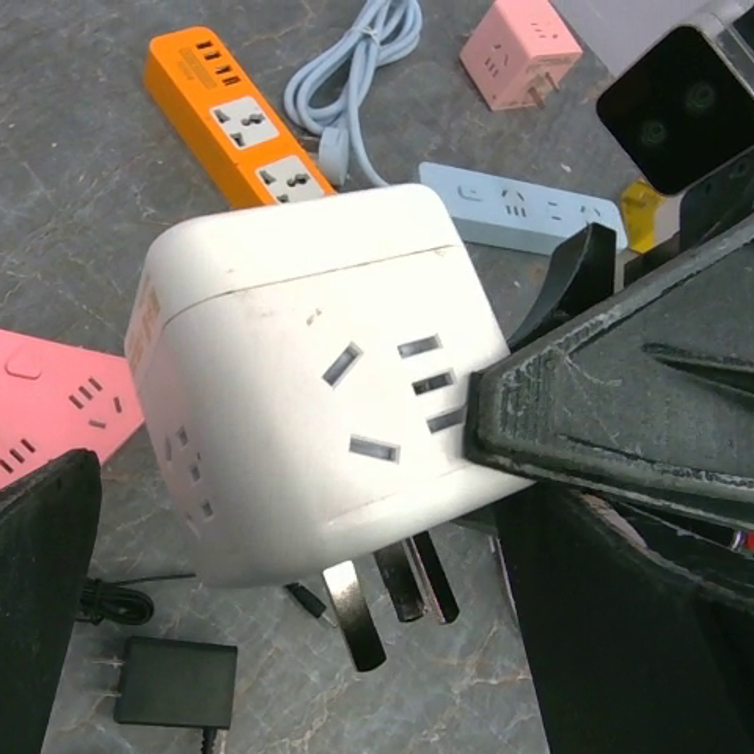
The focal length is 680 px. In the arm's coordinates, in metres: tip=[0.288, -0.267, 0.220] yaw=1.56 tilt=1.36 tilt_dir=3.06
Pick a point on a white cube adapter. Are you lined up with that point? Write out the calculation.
White cube adapter: pixel (313, 333)
Spot straight below the gripper: (294, 464)
Gap right in the picture ~ -0.012 m (measured parallel to the ground, though from here the point appears right of the landing spot)
Gap up in the picture ~ 0.003 m
Picture right, in the arm's axes = (cos(yaw), sin(yaw)) = (cos(1.56), sin(1.56)) = (0.011, 1.000)
Picture up, in the arm's axes = (-sin(yaw), cos(yaw)) = (-1.000, 0.011)
Move = gap right * picture right + gap up * picture up = -0.012 * (0.011, 1.000) + 0.003 * (-1.000, 0.011) = (-0.003, -0.012) m
Goal = tip + move = (0.288, -0.267) + (-0.003, -0.012) = (0.285, -0.279) m
Distance to move = sqrt((-0.003)**2 + (-0.012)**2) = 0.012 m
Lined up (within 0.02 m)? 0.012 < 0.02, so yes
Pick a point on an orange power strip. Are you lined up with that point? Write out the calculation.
Orange power strip: pixel (234, 132)
Spot straight below the gripper: (294, 464)
Gap right in the picture ~ 0.015 m (measured parallel to the ground, though from here the point appears left of the landing spot)
Gap up in the picture ~ 0.270 m
Picture right, in the arm's axes = (cos(yaw), sin(yaw)) = (cos(1.56), sin(1.56)) = (0.011, 1.000)
Picture up, in the arm's axes = (-sin(yaw), cos(yaw)) = (-1.000, 0.011)
Move = gap right * picture right + gap up * picture up = 0.015 * (0.011, 1.000) + 0.270 * (-1.000, 0.011) = (-0.270, 0.018) m
Goal = tip + move = (0.288, -0.267) + (-0.270, 0.018) = (0.018, -0.249) m
Distance to move = sqrt((-0.270)**2 + 0.018**2) = 0.271 m
Lined up (within 0.02 m)? 0.271 >= 0.02, so no
